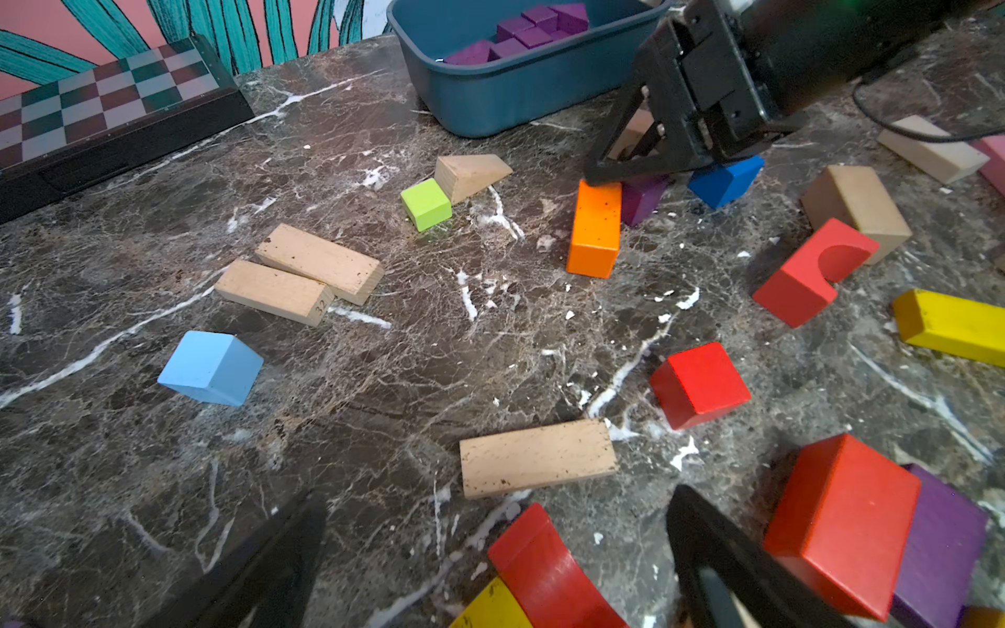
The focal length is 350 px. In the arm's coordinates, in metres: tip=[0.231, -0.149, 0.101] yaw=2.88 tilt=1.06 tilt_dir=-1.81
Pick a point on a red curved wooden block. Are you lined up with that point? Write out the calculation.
Red curved wooden block: at (543, 566)
Where the gripper would land, going straight down: (502, 528)
Error right in the image ≈ 0.017 m
Error up in the image ≈ -0.014 m
Image right, in the arm's axes = (cos(yaw), sin(yaw)) = (cos(2.88), sin(2.88)) = (-0.966, 0.259)
Image up, in the arm's axes = (-sin(yaw), cos(yaw)) = (-0.259, -0.966)
Move = error right × image right + error up × image up = 0.017 × (-0.966, 0.259) + (-0.014) × (-0.259, -0.966) = (-0.013, 0.018) m
Goal = tip + move = (0.231, -0.149) + (-0.013, 0.018) = (0.218, -0.131) m
Length of the move = √((-0.013)² + 0.018²) = 0.022 m
Lined up (within 0.02 m)? 0.022 ≥ 0.02, so no
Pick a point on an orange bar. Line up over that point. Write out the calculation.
Orange bar: at (595, 231)
Where the gripper would land, going straight down: (502, 528)
Error right in the image ≈ 0.063 m
Error up in the image ≈ 0.151 m
Image right, in the arm's axes = (cos(yaw), sin(yaw)) = (cos(2.88), sin(2.88)) = (-0.966, 0.259)
Image up, in the arm's axes = (-sin(yaw), cos(yaw)) = (-0.259, -0.966)
Move = error right × image right + error up × image up = 0.063 × (-0.966, 0.259) + 0.151 × (-0.259, -0.966) = (-0.100, -0.130) m
Goal = tip + move = (0.231, -0.149) + (-0.100, -0.130) = (0.131, -0.279) m
Length of the move = √((-0.100)² + (-0.130)²) = 0.164 m
Already lined up (within 0.02 m)? 0.164 ≥ 0.02, so no
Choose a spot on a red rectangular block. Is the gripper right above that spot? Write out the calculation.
Red rectangular block: at (844, 522)
Where the gripper would land, going straight down: (502, 528)
Error right in the image ≈ 0.138 m
Error up in the image ≈ 0.000 m
Image right, in the arm's axes = (cos(yaw), sin(yaw)) = (cos(2.88), sin(2.88)) = (-0.966, 0.259)
Image up, in the arm's axes = (-sin(yaw), cos(yaw)) = (-0.259, -0.966)
Move = error right × image right + error up × image up = 0.138 × (-0.966, 0.259) + 0.000 × (-0.259, -0.966) = (-0.133, 0.036) m
Goal = tip + move = (0.231, -0.149) + (-0.133, 0.036) = (0.098, -0.113) m
Length of the move = √((-0.133)² + 0.036²) = 0.138 m
Lined up (within 0.02 m)? 0.138 ≥ 0.02, so no
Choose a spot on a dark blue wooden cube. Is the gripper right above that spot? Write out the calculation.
Dark blue wooden cube: at (723, 179)
Where the gripper would land, going straight down: (502, 528)
Error right in the image ≈ 0.162 m
Error up in the image ≈ 0.196 m
Image right, in the arm's axes = (cos(yaw), sin(yaw)) = (cos(2.88), sin(2.88)) = (-0.966, 0.259)
Image up, in the arm's axes = (-sin(yaw), cos(yaw)) = (-0.259, -0.966)
Move = error right × image right + error up × image up = 0.162 × (-0.966, 0.259) + 0.196 × (-0.259, -0.966) = (-0.207, -0.147) m
Goal = tip + move = (0.231, -0.149) + (-0.207, -0.147) = (0.024, -0.296) m
Length of the move = √((-0.207)² + (-0.147)²) = 0.254 m
Lined up (within 0.02 m)? 0.254 ≥ 0.02, so no
